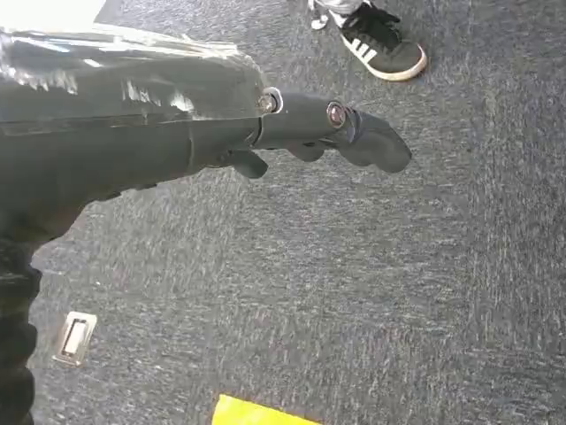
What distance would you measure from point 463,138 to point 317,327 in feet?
1.400

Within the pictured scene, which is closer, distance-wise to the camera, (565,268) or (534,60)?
(565,268)

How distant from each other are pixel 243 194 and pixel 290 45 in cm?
46.6

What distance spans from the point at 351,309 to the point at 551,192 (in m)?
0.364

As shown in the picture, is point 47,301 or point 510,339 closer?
point 510,339

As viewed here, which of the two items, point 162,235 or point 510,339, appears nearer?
point 510,339

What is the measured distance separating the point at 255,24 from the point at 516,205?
3.111 feet

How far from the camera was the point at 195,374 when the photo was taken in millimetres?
754

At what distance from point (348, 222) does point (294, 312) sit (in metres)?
0.192

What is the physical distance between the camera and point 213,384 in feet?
2.370

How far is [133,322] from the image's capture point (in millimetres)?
891

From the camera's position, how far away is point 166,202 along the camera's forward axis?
3.317ft

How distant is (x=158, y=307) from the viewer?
2.859ft

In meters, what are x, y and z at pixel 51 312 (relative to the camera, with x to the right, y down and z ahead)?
(-0.616, 0.266, 1.050)

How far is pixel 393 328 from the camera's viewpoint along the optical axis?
1.956 feet

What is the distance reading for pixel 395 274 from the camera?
633 millimetres

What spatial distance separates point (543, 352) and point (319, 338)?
0.329 m

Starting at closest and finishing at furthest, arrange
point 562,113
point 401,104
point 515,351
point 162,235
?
point 515,351 → point 562,113 → point 401,104 → point 162,235

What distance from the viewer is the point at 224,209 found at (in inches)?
35.32

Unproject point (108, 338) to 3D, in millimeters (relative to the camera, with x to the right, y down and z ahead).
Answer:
(-405, 293, 909)

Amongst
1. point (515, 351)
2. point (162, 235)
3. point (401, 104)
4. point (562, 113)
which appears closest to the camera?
point (515, 351)

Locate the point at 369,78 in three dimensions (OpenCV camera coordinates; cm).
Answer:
(19.6, -30.4, 86.2)

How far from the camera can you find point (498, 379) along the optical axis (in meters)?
0.500
